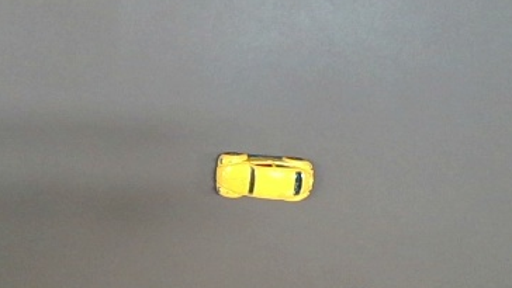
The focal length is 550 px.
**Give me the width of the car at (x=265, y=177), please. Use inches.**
Width-wise, the car at (x=265, y=177) comes in at 1.7 in.

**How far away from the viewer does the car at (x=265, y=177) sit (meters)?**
The camera sees the car at (x=265, y=177) at a depth of 0.578 m.

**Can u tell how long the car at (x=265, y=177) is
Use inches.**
Measured end to end, the car at (x=265, y=177) is approximately 4.2 in.

